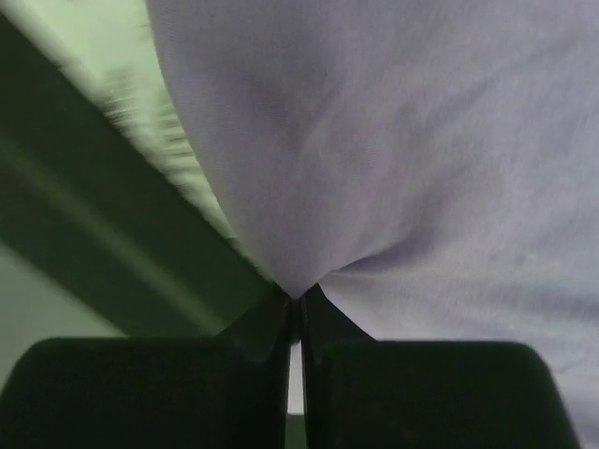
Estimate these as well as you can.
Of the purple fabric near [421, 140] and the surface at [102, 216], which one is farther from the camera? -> Looks like the surface at [102, 216].
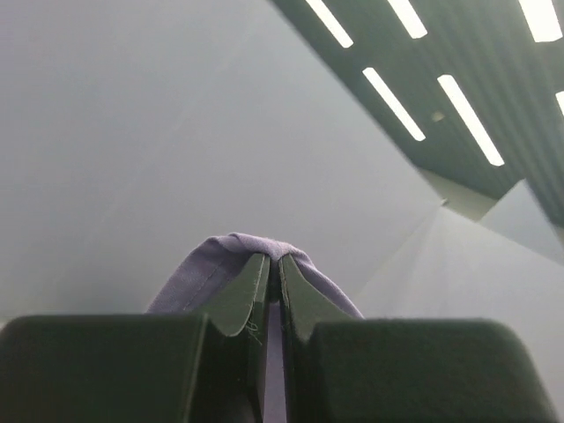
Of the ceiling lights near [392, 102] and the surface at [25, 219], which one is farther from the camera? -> Looks like the ceiling lights near [392, 102].
